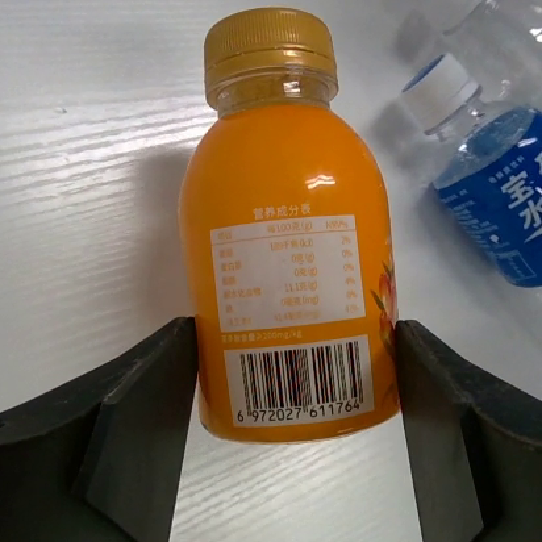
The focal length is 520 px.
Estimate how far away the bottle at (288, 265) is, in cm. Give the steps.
Physical size ≈ 11.4 cm
Edge pixels: (261, 10), (308, 440)
Size in the image = √((308 − 261)² + (440 − 10)²) = 433 px
Distance from the camera = focal length × physical size ÷ size in the image = 520 × 11.4 ÷ 433 = 13.7 cm
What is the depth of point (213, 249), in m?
0.130
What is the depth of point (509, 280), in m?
0.266
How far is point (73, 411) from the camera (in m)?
0.082
